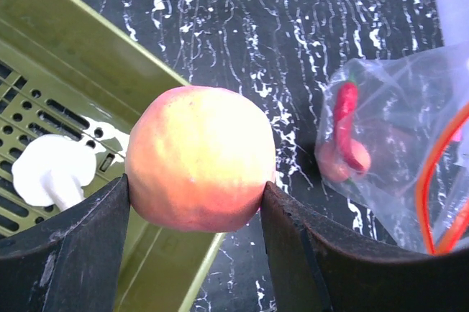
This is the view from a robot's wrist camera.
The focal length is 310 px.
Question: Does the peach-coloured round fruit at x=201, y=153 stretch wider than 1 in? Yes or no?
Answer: Yes

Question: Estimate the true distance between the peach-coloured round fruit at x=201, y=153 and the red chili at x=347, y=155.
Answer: ~13.6 in

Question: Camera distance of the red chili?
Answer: ~16.0 in

